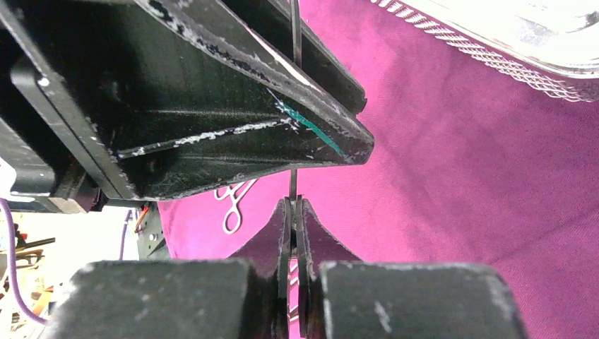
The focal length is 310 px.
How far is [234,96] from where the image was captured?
3.37 inches

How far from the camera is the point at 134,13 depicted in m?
0.068

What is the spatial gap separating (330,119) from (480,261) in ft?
0.462

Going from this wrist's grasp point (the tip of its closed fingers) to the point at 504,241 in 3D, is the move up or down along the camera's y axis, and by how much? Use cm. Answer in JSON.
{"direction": "down", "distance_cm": 2.2}

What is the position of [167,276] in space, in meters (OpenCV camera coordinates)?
(-0.014, 0.011, 0.033)

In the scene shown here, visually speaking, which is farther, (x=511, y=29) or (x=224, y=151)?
(x=511, y=29)

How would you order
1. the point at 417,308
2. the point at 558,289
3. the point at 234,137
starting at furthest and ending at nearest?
the point at 558,289
the point at 234,137
the point at 417,308

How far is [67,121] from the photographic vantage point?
70mm

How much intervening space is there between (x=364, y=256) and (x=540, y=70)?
0.501ft

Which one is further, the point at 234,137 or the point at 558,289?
the point at 558,289

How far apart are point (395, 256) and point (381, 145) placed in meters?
0.080

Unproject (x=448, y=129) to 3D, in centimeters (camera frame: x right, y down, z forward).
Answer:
(9.8, -2.7, 19.7)

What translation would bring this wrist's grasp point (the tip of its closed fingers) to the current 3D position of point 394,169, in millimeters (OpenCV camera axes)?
(70, -17, 68)

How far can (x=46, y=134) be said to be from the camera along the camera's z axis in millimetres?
75

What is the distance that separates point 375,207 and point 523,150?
0.314 feet

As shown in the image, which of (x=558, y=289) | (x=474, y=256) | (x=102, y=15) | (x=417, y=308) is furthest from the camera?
(x=474, y=256)

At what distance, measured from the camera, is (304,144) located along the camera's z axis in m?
0.103

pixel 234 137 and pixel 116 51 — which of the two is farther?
pixel 234 137

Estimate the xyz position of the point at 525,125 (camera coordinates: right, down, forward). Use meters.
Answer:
(0.128, -0.025, 0.170)

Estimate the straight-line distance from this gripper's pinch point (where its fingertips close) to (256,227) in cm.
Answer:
16.5

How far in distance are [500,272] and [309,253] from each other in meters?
0.142

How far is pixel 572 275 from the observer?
0.484 feet

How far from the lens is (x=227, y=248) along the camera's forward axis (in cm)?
32.9

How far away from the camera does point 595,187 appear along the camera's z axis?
0.484ft

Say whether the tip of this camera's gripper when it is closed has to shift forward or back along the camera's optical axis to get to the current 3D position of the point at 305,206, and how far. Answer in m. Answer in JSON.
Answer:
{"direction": "back", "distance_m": 0.021}

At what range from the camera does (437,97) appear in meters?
0.206

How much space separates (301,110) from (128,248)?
0.507m
